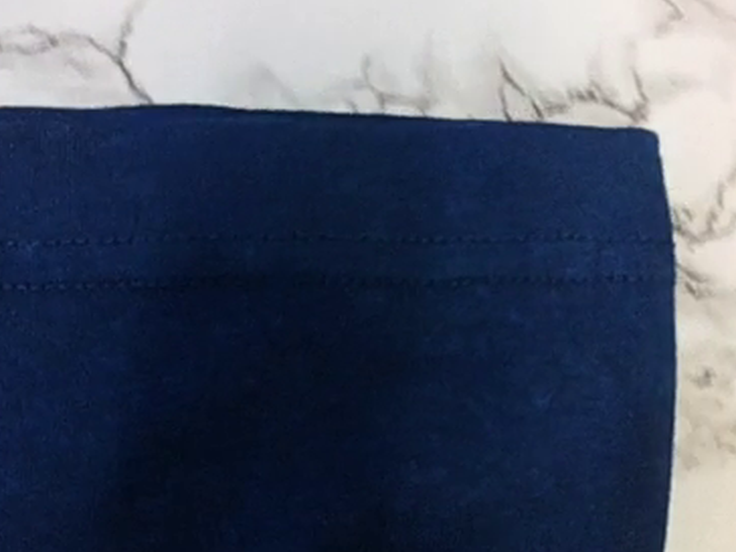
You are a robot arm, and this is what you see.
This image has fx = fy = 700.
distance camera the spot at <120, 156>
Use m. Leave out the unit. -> 0.102
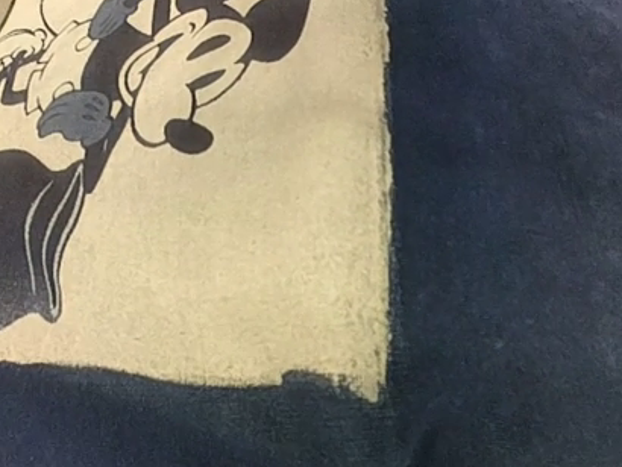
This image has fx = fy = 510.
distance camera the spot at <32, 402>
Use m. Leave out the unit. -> 0.116
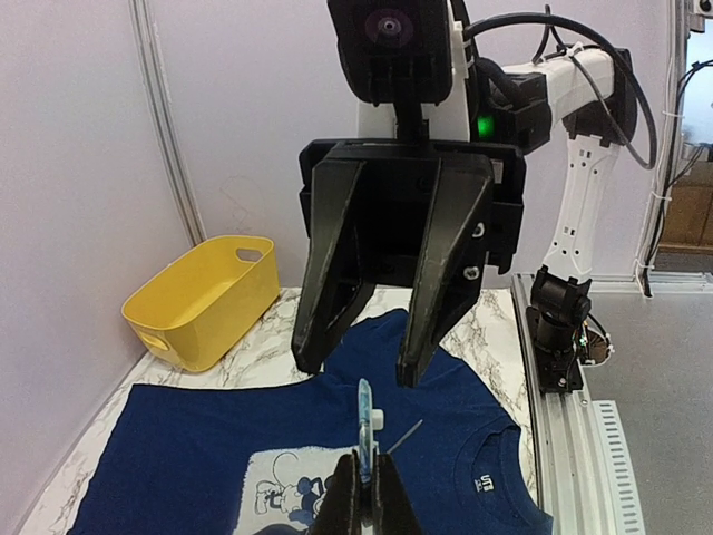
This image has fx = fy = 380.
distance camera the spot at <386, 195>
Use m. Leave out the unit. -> 0.151
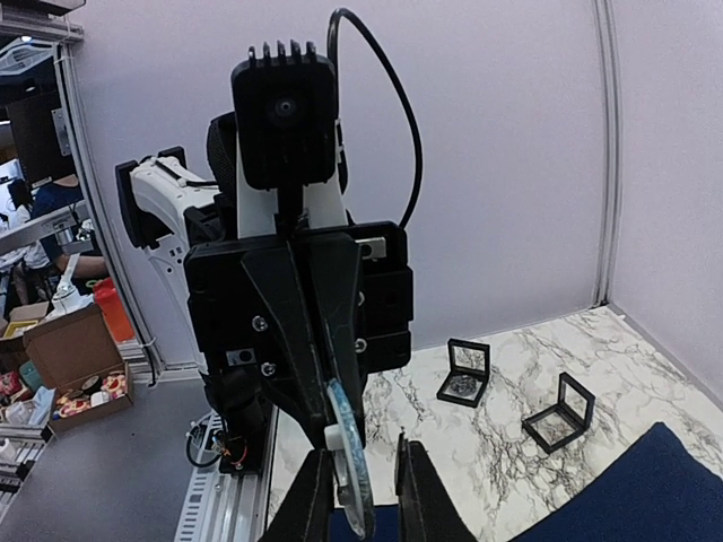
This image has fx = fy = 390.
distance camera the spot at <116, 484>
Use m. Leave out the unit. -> 0.481
